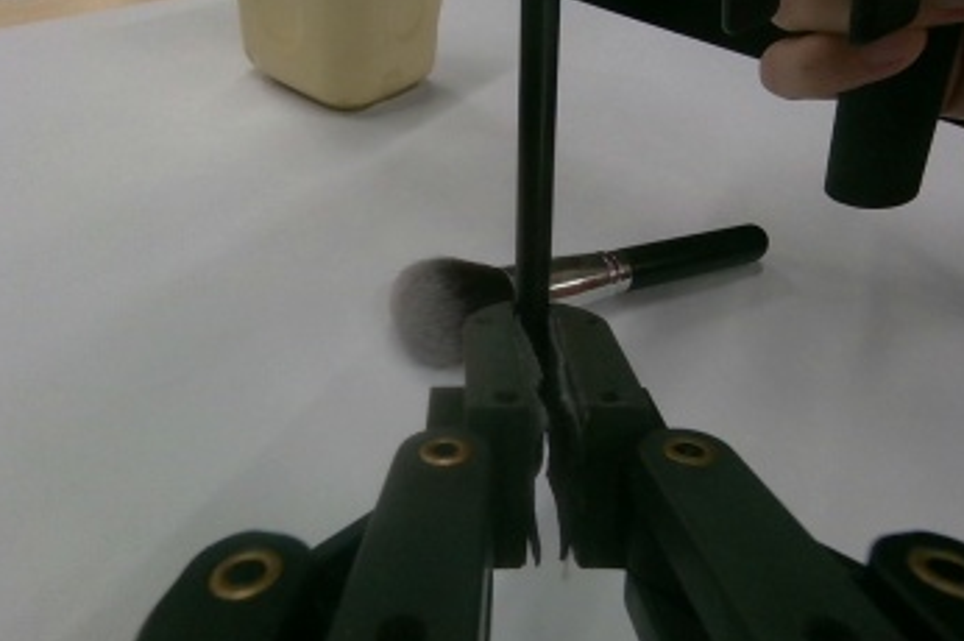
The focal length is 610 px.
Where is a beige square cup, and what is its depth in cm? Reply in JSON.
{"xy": [341, 37], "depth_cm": 27.3}
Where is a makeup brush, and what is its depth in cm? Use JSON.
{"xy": [447, 285], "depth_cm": 18.2}
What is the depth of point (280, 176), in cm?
25.5
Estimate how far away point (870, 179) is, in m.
0.180
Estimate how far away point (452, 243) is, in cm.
24.1
